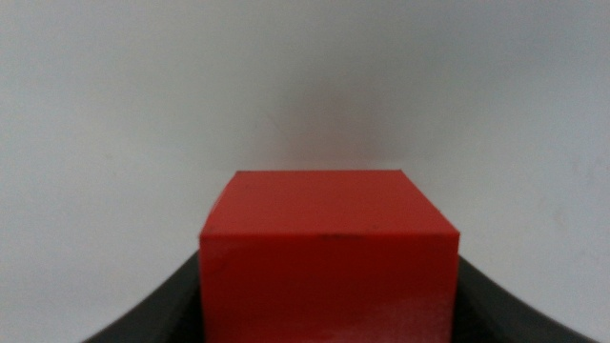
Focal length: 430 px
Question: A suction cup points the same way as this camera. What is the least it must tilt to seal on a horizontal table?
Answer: 11°.

